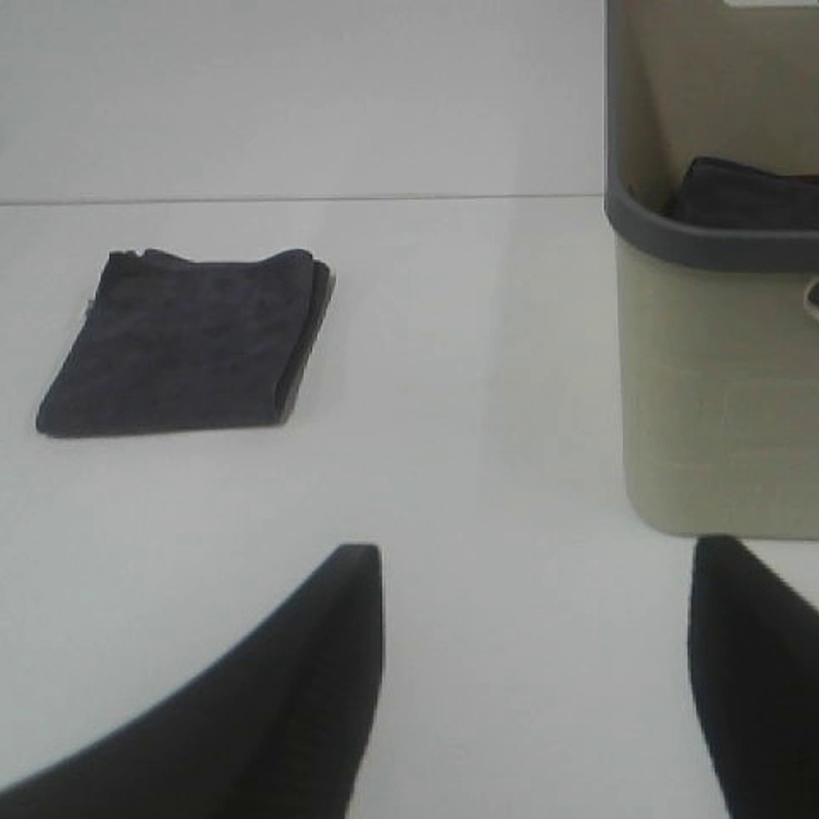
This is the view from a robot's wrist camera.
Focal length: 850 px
Q1. depth from camera for the dark cloth near (186, 345)
(in inches) Round it. Reply in plain English.
A1. The image puts the dark cloth near (186, 345) at a depth of 23 inches.

Q2. how wide would u say the dark cloth near (186, 345) is
(in inches) Round it. Reply in plain English.
A2. The dark cloth near (186, 345) has a width of 6 inches.

